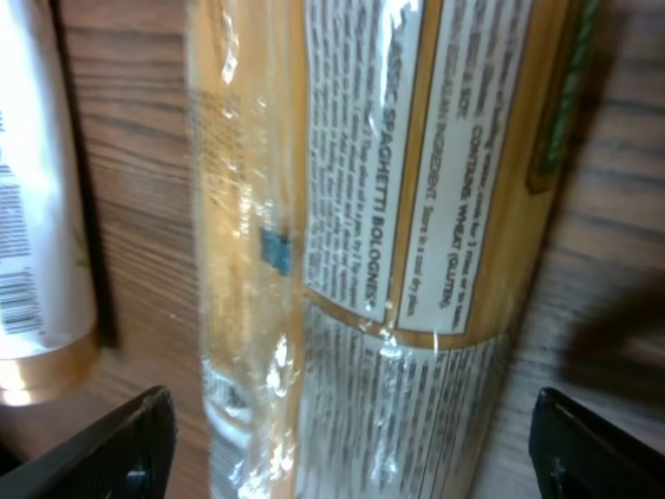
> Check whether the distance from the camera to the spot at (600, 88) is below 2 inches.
No
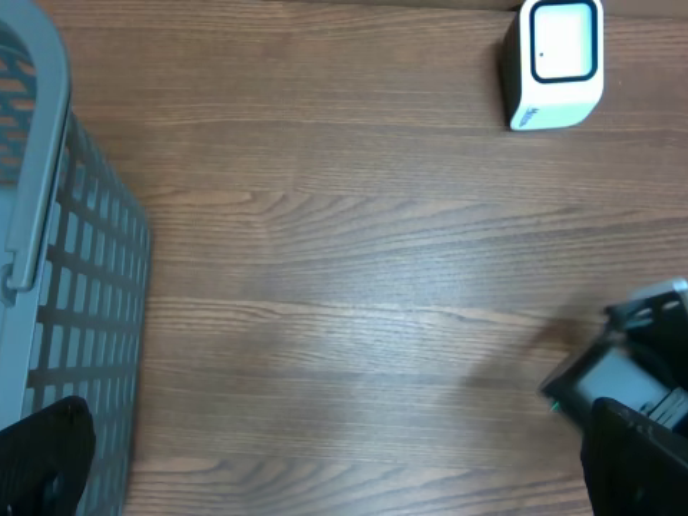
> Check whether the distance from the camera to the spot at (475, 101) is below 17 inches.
No
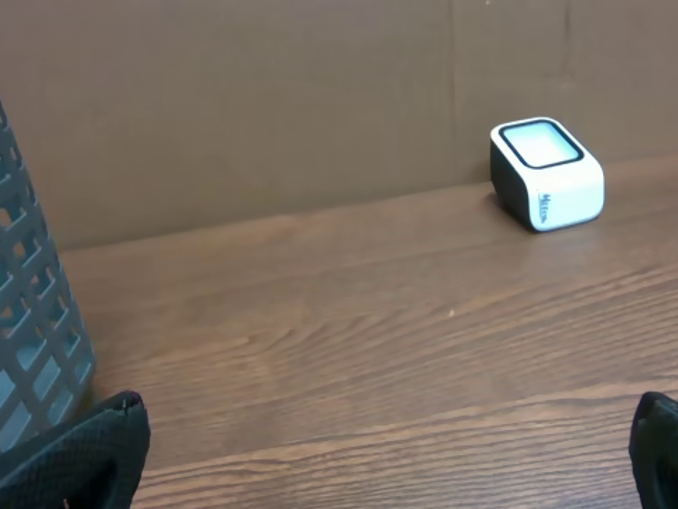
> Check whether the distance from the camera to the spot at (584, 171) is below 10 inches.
No
